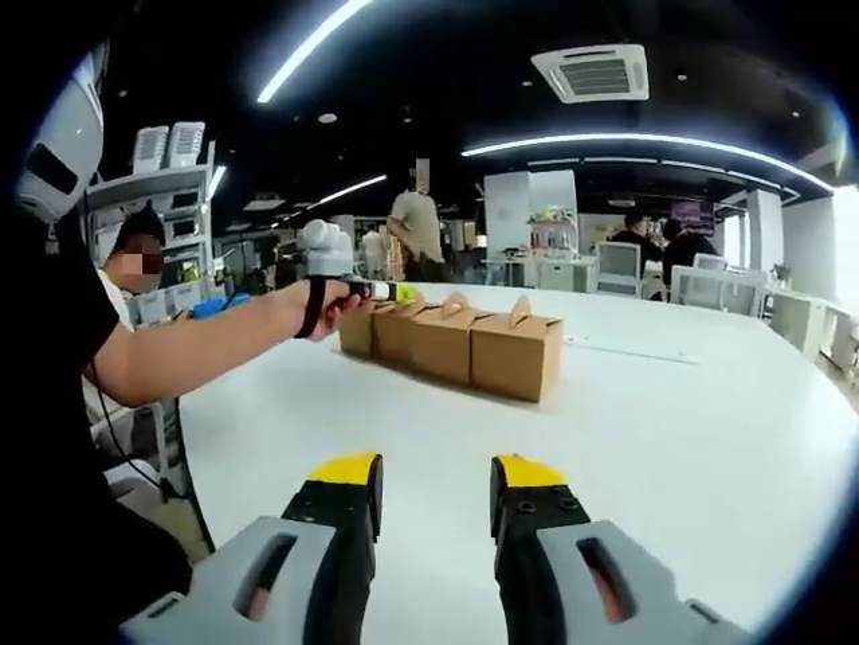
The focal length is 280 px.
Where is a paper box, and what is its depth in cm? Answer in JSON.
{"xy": [517, 343], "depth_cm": 31.8}
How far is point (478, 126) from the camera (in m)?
3.052
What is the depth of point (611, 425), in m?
0.255
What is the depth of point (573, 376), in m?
0.372
